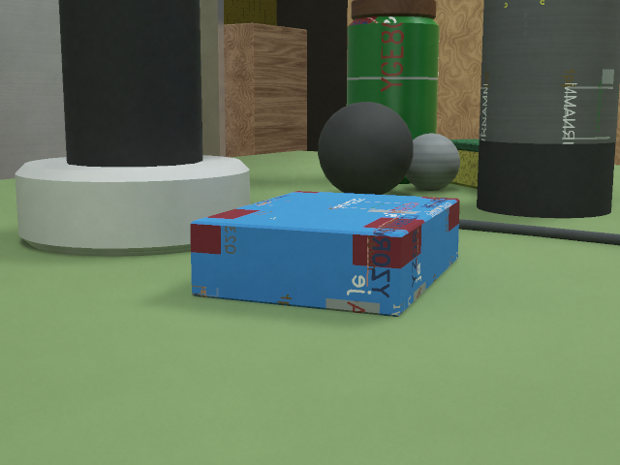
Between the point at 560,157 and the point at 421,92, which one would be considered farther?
the point at 421,92

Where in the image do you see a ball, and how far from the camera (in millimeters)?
[433, 162], 535 millimeters

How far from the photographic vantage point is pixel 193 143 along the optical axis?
1.170 ft

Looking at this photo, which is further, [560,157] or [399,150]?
[399,150]

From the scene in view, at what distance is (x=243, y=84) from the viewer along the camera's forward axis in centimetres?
291.6

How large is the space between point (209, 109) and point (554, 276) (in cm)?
276.6

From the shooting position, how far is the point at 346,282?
24.0 centimetres

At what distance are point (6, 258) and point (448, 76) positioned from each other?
76.7 cm

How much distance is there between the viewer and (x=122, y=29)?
0.330m

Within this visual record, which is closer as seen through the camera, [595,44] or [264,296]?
[264,296]

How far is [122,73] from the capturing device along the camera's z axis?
333 millimetres

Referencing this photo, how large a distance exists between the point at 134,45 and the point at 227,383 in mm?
195

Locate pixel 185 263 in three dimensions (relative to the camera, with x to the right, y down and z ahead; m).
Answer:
(-0.049, 0.012, 0.312)

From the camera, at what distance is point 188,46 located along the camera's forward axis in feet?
1.142

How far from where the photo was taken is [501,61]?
0.435m

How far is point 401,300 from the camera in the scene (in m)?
0.237

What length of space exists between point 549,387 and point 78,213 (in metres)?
0.209

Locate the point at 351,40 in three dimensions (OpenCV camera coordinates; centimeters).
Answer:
(3.1, -14.4, 59.8)
